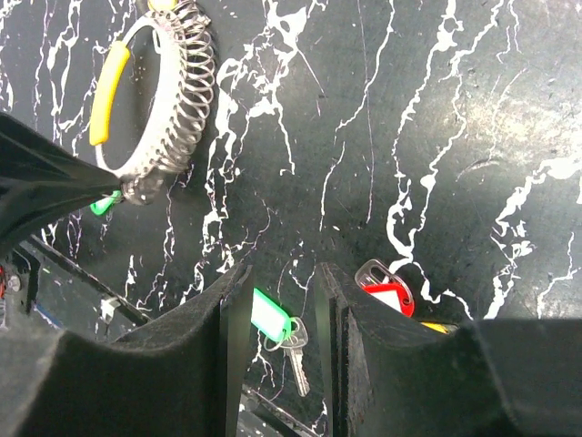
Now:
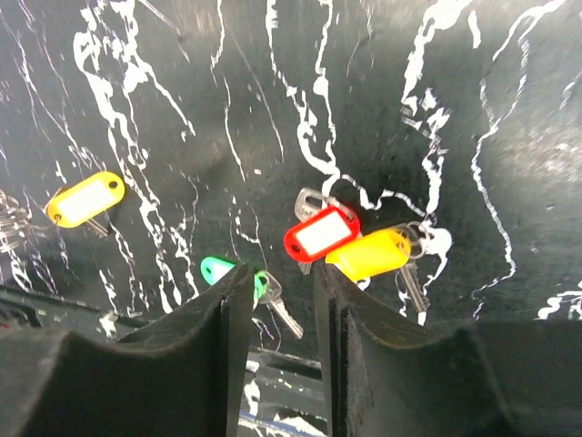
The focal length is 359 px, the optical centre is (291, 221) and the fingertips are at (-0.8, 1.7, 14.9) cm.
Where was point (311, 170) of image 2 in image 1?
[387, 246]
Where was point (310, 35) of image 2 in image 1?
[437, 138]
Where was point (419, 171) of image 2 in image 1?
[488, 285]
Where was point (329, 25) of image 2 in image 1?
[457, 138]
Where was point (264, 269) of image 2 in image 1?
[298, 316]
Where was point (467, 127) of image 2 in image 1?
[546, 266]
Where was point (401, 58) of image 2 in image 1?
[508, 187]
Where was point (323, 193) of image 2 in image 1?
[390, 270]
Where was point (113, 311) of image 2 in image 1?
[120, 297]
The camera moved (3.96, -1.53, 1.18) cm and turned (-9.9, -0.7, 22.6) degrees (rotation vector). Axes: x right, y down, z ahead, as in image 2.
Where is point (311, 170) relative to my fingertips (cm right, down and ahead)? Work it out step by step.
Match in image 1: (387, 246)
Lens distortion: small
Corrected for the turn = (387, 246) rotated by (9.9, 0.7, -22.6) degrees = (383, 145)
Parallax in x = 383 - 311 = 72 px
Pixels from centre = 383 - 291 = 92 px
Depth = (focal length * move right - pixels from centre * move ahead) / parallax = (359 * 3.96 - 92 * 1.18) / 72 = (1421.64 - 108.56) / 72 = 1313.08 / 72 = 18.2 cm
Right of the camera = (x - centre x) * depth / focal length = (311 - 291) * 18.2 / 359 = 1.0 cm
Down from the camera = (y - centre y) * depth / focal length = (170 - 221) * 18.2 / 359 = -2.6 cm
From the fingertips = (right, down, depth) - fingertips = (1.0, -2.6, 18.2) - (-0.8, 1.7, 14.9) = (1.8, -4.3, 3.3) cm
Would closing now pinch that exact spot? no
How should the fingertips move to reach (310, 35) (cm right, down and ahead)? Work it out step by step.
Match in image 1: (437, 138)
Lens distortion: small
Corrected for the turn = (437, 138) rotated by (9.9, 0.7, -22.6) degrees = (394, 14)
Parallax in x = 394 - 310 = 84 px
Pixels from centre = 394 - 291 = 103 px
Depth = (focal length * move right - pixels from centre * move ahead) / parallax = (359 * 3.96 - 103 * 1.18) / 84 = (1421.64 - 121.54) / 84 = 1300.1 / 84 = 15.5 cm
Right of the camera = (x - centre x) * depth / focal length = (310 - 291) * 15.5 / 359 = 0.8 cm
Down from the camera = (y - centre y) * depth / focal length = (35 - 221) * 15.5 / 359 = -8.0 cm
From the fingertips = (right, down, depth) - fingertips = (0.8, -8.0, 15.5) - (-0.8, 1.7, 14.9) = (1.6, -9.7, 0.6) cm
Would closing now pinch that exact spot? no
